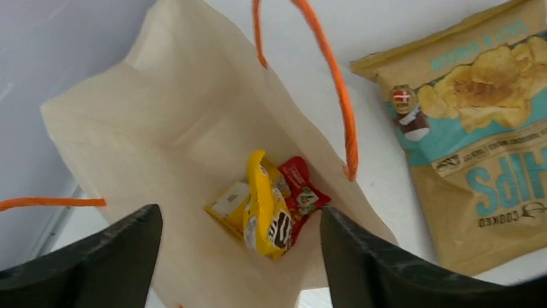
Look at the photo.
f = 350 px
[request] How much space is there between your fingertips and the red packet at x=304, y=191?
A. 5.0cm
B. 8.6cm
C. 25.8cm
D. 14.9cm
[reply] C. 25.8cm
